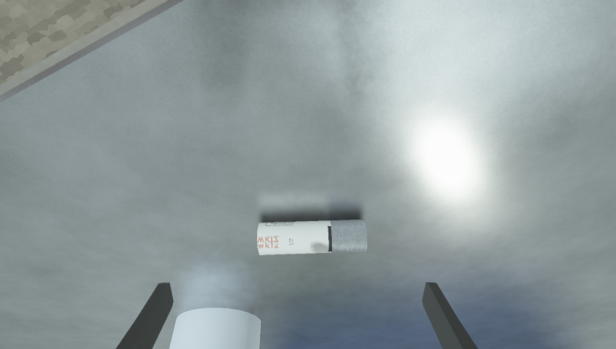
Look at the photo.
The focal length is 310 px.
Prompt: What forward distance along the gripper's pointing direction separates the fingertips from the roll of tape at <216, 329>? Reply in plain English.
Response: Still 5.0 inches.

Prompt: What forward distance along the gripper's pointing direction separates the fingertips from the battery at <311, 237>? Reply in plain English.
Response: Still 2.6 inches.

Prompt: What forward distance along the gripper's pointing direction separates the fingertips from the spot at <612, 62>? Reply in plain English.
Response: Still 1.5 inches.

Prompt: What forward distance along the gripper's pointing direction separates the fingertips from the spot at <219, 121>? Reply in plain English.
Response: Still 1.9 inches.

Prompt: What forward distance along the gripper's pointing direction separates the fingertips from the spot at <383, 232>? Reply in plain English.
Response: Still 3.6 inches.

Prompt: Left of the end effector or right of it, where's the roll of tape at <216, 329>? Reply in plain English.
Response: From what I can see, left.

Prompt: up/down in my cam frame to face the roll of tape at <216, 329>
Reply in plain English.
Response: Down, in the image.

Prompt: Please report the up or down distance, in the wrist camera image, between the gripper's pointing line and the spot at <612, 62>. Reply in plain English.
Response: Around 3.4 inches up, I think.

